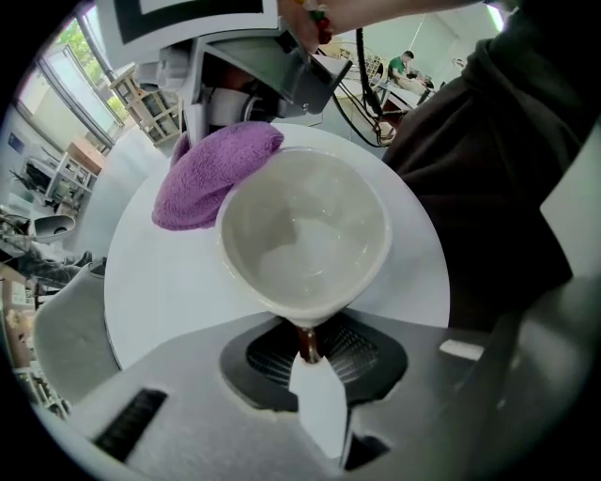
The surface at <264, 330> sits 6.6 cm from the camera.
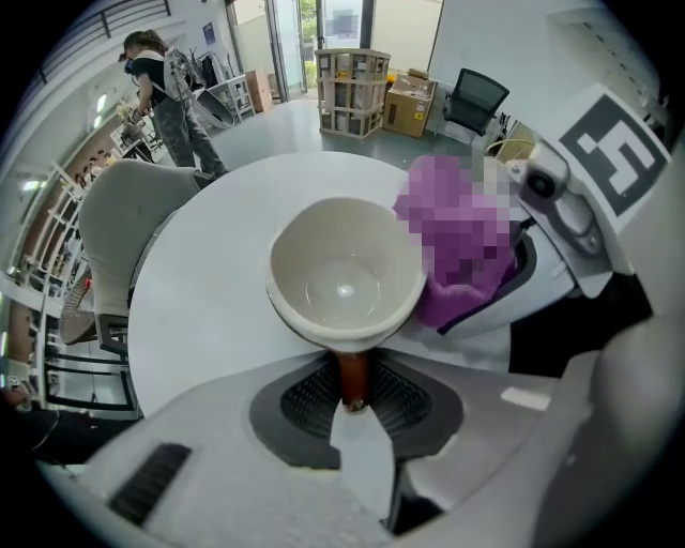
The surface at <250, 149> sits 142.4 cm from the camera.
